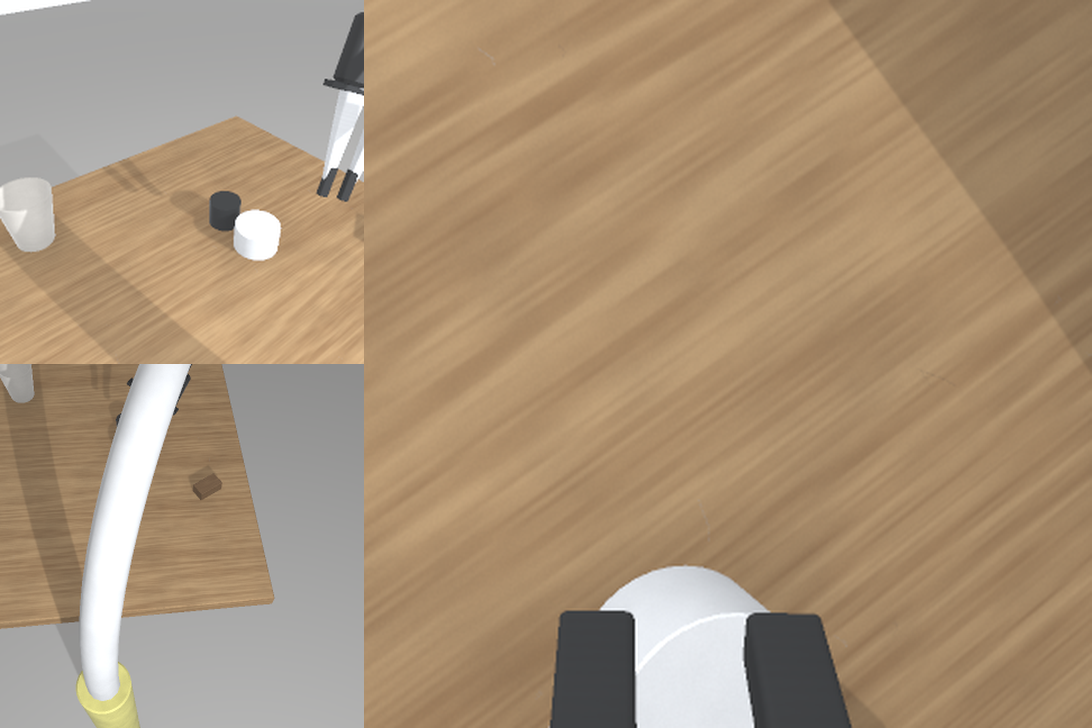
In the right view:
| claw tip to the cylinder distance | 11.9 cm |
